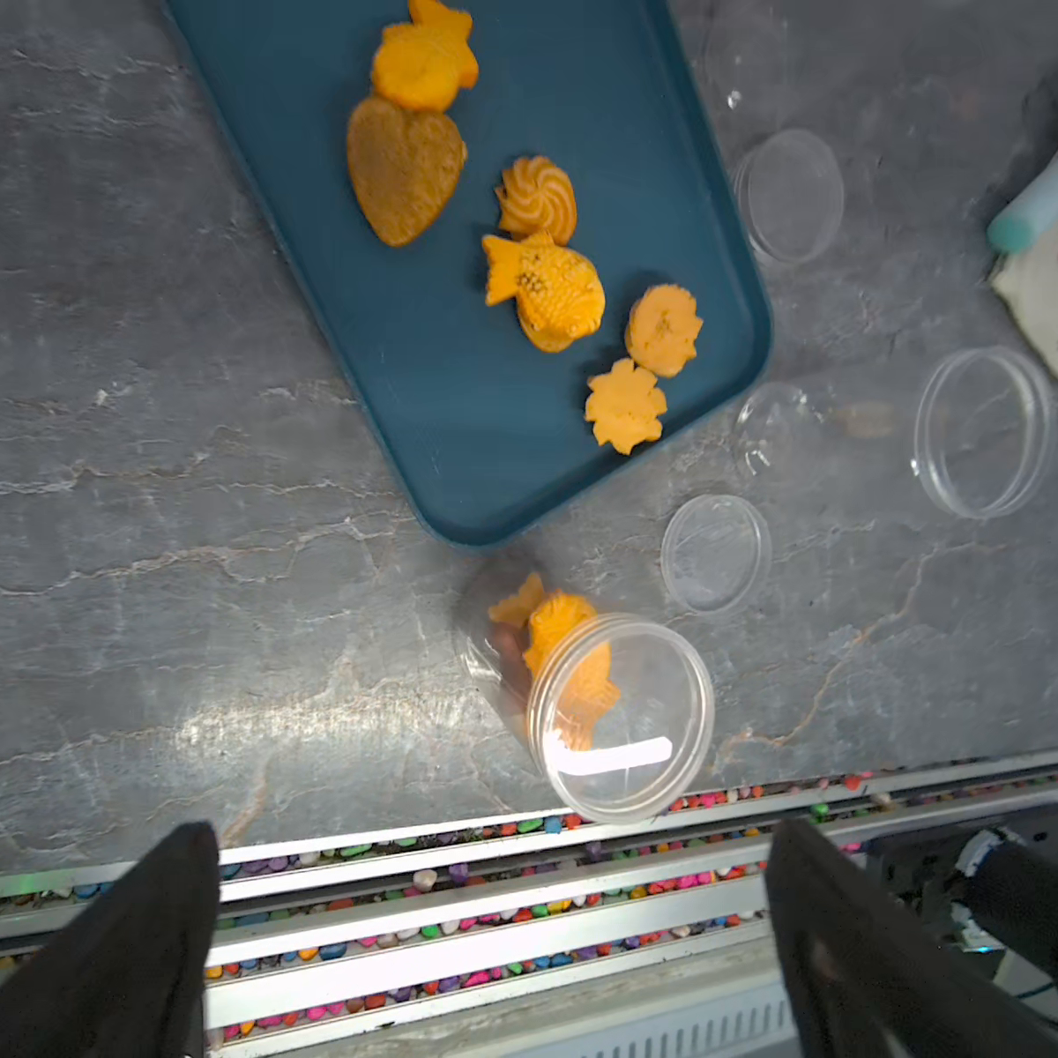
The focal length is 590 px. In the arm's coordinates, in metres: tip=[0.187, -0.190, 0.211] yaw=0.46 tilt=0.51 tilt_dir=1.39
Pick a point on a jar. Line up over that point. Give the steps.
Jar: pixel (569, 659)
Going straight down, the gripper lands at: (348, 607)
Gap right in the picture ≈ 0.058 m
Gap up in the picture ≈ 0.002 m
Picture right, in the arm's axes = (cos(yaw), sin(yaw)) = (cos(0.46), sin(0.46)) = (0.896, 0.444)
Picture up, in the arm's axes = (-sin(yaw), cos(yaw)) = (-0.444, 0.896)
Move = gap right * picture right + gap up * picture up = 0.058 * (0.896, 0.444) + 0.002 * (-0.444, 0.896) = (0.051, 0.028) m
New position = tip + move = (0.187, -0.190) + (0.051, 0.028) = (0.238, -0.162) m
Distance to move = sqrt(0.051^2 + 0.028^2) = 0.058 m
Lined up already (within 0.02 m)? 0.058 >= 0.02, so no
